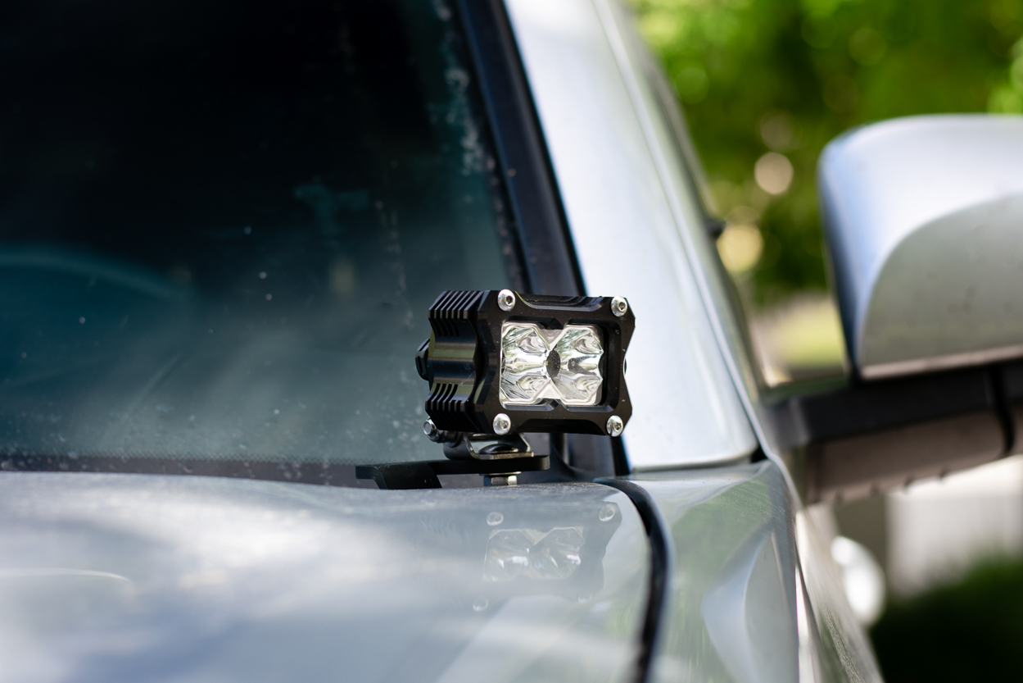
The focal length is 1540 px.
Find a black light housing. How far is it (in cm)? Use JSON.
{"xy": [526, 363], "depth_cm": 88.6}
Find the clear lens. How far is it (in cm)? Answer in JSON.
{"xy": [550, 365], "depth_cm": 90.1}
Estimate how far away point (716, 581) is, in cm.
76.8
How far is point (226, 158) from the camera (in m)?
1.111
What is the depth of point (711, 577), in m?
0.770
